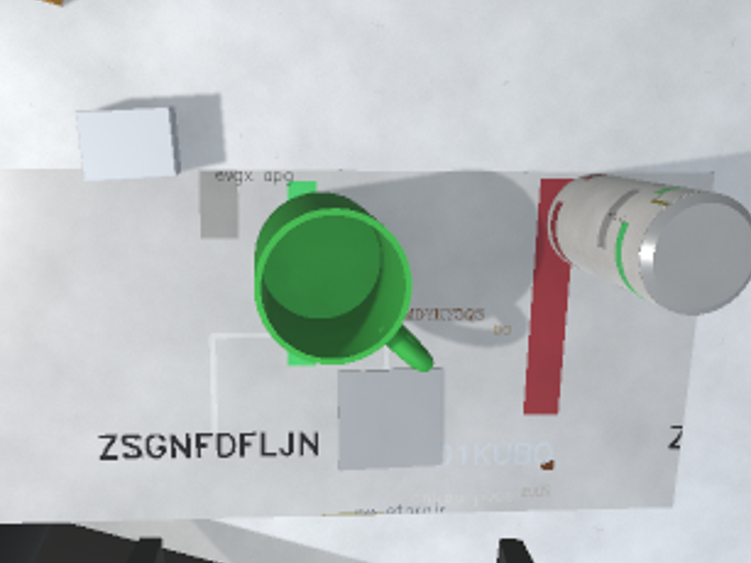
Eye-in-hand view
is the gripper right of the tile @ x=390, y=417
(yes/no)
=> no
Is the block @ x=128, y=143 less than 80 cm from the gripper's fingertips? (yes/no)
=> yes
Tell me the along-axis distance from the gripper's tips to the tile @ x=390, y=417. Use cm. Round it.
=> 32 cm
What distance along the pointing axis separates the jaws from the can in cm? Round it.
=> 23 cm
